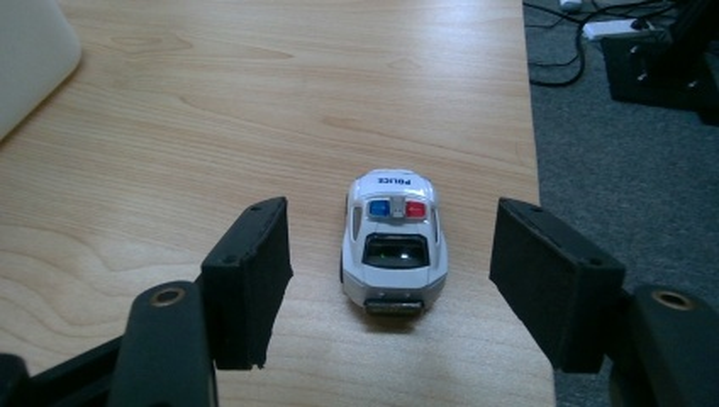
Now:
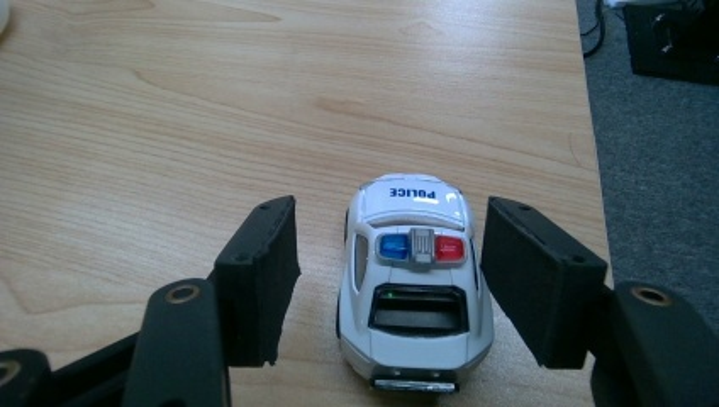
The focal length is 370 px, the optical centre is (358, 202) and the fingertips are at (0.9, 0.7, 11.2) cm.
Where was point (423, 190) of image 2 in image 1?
[401, 179]
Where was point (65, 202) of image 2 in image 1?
[132, 194]
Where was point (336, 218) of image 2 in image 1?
[338, 203]
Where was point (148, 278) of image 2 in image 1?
[198, 247]
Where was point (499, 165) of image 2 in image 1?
[461, 164]
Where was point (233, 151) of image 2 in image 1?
[259, 156]
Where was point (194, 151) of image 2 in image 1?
[229, 156]
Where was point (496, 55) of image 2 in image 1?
[461, 83]
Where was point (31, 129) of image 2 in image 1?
[102, 141]
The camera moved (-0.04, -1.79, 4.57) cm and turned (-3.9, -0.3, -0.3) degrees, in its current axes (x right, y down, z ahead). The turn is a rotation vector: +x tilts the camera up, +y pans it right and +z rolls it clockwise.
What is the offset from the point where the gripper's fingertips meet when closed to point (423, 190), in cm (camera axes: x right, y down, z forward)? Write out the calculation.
Match in image 1: (401, 179)
Lens distortion: small
Without the rotation = (401, 179) rotated by (3.9, 0.3, 0.3) degrees = (403, 154)
Disparity in y = 154 - 190 = -36 px
Pixels from centre = 154 - 202 = -48 px
Depth = (focal length * move down - pixels from centre * move ahead) / disparity = (370 * (-1.79) - (-48) * 4.57) / (-36) = (-662.3 - (-219.36)) / (-36) = -442.94 / (-36) = 12.3 cm
Right of the camera = (x - centre x) * depth / focal length = (423 - 358) * 12.3 / 370 = 2.2 cm
Down from the camera = (y - centre y) * depth / focal length = (190 - 202) * 12.3 / 370 = -0.4 cm
From the fingertips = (right, down, depth) - fingertips = (2.2, -0.4, 12.3) - (0.9, 0.7, 11.2) = (1.3, -1.1, 1.1) cm
Between the fingers? maybe
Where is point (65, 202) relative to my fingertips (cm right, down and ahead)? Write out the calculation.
Match in image 1: (132, 194)
Lens distortion: small
Without the rotation = (132, 194) rotated by (3.9, 0.3, 0.3) degrees = (134, 168)
Disparity in x = 134 - 65 = 69 px
Pixels from centre = 134 - 358 = -224 px
Depth = (focal length * move right - pixels from centre * move ahead) / disparity = (370 * (-0.04) - (-224) * 4.57) / 69 = (-14.8 - (-1023.68)) / 69 = 1008.88 / 69 = 14.6 cm
Right of the camera = (x - centre x) * depth / focal length = (65 - 358) * 14.6 / 370 = -11.6 cm
Down from the camera = (y - centre y) * depth / focal length = (202 - 202) * 14.6 / 370 = 0.0 cm
From the fingertips = (right, down, depth) - fingertips = (-11.6, 0.0, 14.6) - (0.9, 0.7, 11.2) = (-12.5, -0.7, 3.4) cm
Between the fingers? no
